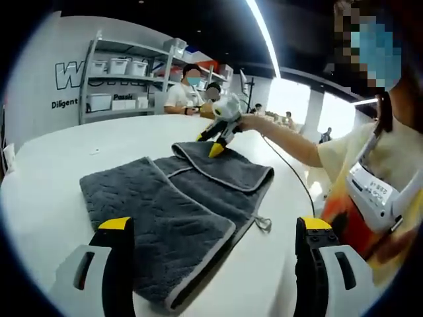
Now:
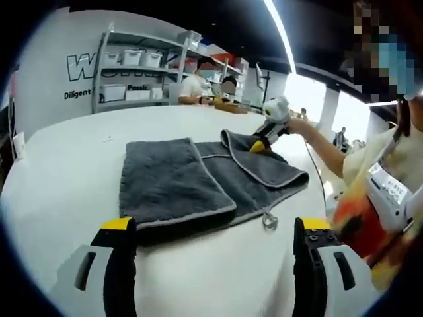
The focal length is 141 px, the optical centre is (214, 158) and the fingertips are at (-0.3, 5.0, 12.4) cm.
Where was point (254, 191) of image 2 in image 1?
[235, 199]
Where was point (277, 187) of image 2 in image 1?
[253, 190]
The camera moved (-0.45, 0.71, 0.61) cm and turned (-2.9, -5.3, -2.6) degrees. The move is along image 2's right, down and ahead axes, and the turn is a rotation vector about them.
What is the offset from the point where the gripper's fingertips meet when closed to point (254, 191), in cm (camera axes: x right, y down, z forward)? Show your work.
In image 1: (235, 199)
Lens distortion: small
Corrected for the turn = (235, 199) rotated by (2.9, 5.3, 2.6) degrees = (246, 193)
Parallax in x = 246 - 254 = -8 px, too small to triangulate
Depth ~ 24.1 cm
Right of the camera ~ 7.3 cm
Down from the camera ~ 5.8 cm
Offset = (right, down, depth) - fingertips = (7.3, 5.8, 24.1) - (-0.3, 5.0, 12.4) = (7.6, 0.8, 11.7) cm
Between the fingers? no
